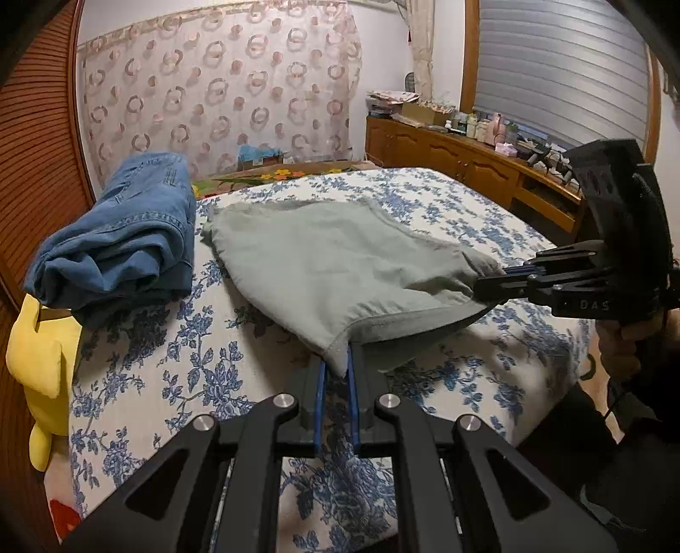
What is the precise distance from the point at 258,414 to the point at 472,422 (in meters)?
0.063

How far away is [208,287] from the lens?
23.6cm

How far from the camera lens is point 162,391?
0.151m

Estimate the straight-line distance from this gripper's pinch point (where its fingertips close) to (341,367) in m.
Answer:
0.027

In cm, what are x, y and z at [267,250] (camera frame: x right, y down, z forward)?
(-6.3, -2.9, 22.9)

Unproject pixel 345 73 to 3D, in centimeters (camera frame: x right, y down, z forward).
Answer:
(6.4, -172.9, 164.3)

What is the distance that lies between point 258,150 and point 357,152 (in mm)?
926

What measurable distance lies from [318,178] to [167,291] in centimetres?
34.6

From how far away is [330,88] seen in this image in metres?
1.701

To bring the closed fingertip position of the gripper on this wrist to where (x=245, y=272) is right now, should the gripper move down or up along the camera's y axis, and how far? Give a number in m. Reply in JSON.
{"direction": "up", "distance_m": 0.044}

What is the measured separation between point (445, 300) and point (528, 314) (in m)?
0.133

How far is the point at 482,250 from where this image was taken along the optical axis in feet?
1.011

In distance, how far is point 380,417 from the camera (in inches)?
2.84

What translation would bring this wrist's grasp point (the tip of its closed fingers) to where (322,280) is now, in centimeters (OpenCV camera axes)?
(-1.1, -3.7, 6.2)

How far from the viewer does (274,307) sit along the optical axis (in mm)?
172

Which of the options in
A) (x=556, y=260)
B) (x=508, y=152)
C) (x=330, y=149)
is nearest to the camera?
(x=556, y=260)

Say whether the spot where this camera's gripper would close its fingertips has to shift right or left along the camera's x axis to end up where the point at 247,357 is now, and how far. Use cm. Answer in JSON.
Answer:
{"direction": "left", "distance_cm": 6.7}

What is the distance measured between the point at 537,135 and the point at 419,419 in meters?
1.976

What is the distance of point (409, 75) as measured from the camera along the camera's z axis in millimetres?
1786

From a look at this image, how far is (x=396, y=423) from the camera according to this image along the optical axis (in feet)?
0.220

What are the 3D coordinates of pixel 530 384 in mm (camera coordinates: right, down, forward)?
(162, 85, 163)

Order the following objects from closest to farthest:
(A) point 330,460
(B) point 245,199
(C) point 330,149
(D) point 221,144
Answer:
(A) point 330,460, (B) point 245,199, (D) point 221,144, (C) point 330,149

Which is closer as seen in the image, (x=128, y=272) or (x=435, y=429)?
(x=435, y=429)

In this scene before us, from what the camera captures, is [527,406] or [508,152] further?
[508,152]

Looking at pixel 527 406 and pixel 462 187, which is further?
pixel 462 187

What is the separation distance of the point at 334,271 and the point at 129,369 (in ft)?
0.643

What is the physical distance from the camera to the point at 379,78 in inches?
70.86
